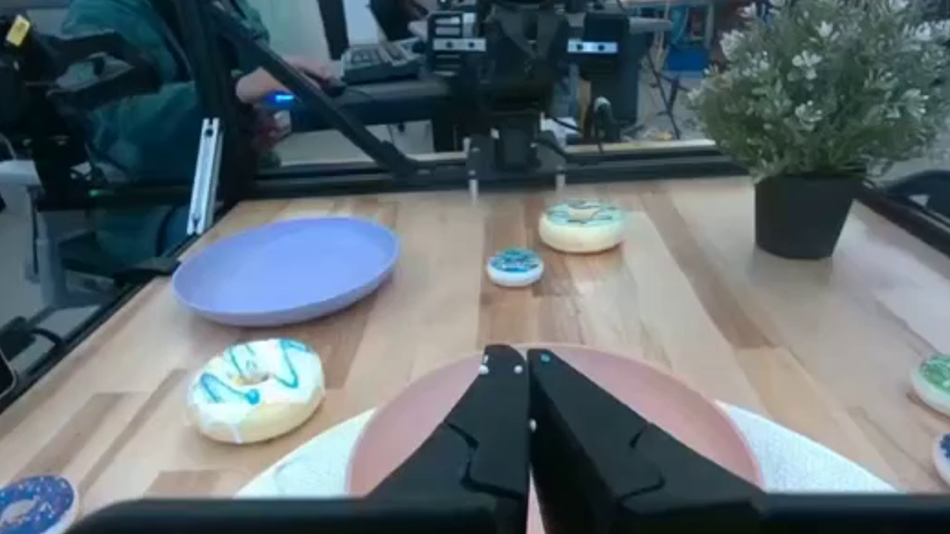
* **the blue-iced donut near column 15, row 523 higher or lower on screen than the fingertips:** lower
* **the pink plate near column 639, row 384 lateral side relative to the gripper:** right
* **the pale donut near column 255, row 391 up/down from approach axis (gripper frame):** 135mm down
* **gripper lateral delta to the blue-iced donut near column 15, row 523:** 231mm left
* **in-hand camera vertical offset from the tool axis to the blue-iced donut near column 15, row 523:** 162mm down
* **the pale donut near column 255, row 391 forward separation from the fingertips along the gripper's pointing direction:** 205mm
